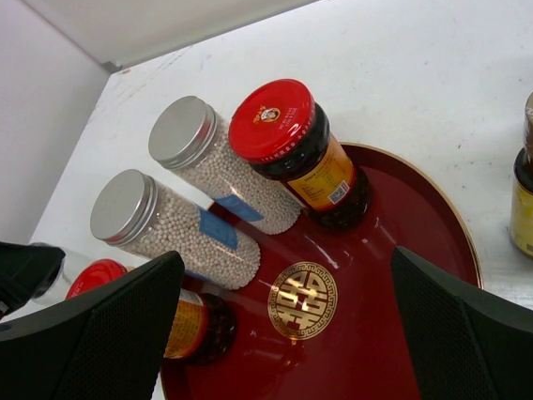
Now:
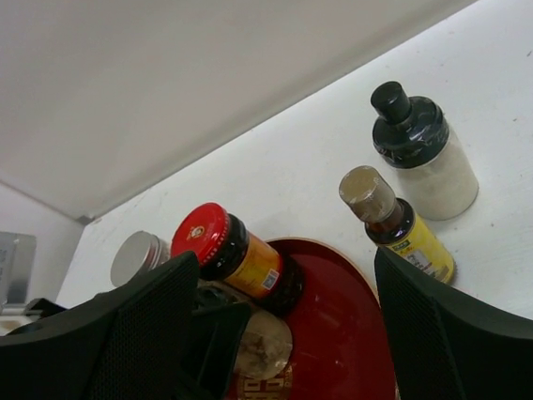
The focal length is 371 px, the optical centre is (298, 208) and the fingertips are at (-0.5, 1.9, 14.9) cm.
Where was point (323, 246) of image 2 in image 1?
[409, 167]
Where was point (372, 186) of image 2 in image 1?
out of view
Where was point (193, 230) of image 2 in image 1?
[264, 111]
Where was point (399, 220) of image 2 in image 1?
out of view
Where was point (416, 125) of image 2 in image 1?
out of view
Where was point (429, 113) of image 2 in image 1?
out of view
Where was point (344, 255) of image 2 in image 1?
[437, 187]
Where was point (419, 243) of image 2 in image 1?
out of view
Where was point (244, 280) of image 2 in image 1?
[311, 187]
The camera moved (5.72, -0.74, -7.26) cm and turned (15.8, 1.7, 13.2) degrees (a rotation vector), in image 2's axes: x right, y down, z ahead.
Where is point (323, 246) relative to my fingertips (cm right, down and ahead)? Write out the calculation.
Same point in image 1: (409, 167)
Lens distortion: small
Corrected for the turn = (409, 167) rotated by (-15.8, -1.7, -13.2) degrees = (397, 246)
Shift in x = 397 - 323 = 74 px
Pixels from centre = 397 - 298 = 99 px
Depth = (focal length * move right - pixels from centre * move ahead) / shift = (371 * 5.72 - 99 * (-7.26)) / 74 = (2122.12 - (-718.74)) / 74 = 2840.86 / 74 = 38.4 cm
Right of the camera = (x - centre x) * depth / focal length = (323 - 298) * 38.4 / 371 = 2.6 cm
Down from the camera = (y - centre y) * depth / focal length = (246 - 208) * 38.4 / 371 = 3.9 cm
From the fingertips = (right, down, depth) - fingertips = (2.6, 3.9, 38.4) - (-0.5, 1.9, 14.9) = (3.1, 2.0, 23.5) cm
Is that point where the fingertips would close? no
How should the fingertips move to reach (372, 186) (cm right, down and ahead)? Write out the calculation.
Same point in image 1: out of view, so can't triangulate
Depth: about 22.3 cm
Right of the camera = (x - centre x) * depth / focal length = (372 - 298) * 22.3 / 371 = 4.4 cm
Down from the camera = (y - centre y) * depth / focal length = (186 - 208) * 22.3 / 371 = -1.3 cm
From the fingertips = (right, down, depth) - fingertips = (4.4, -1.3, 22.3) - (-0.5, 1.9, 14.9) = (4.9, -3.2, 7.4) cm
Is that point where the fingertips would close? no
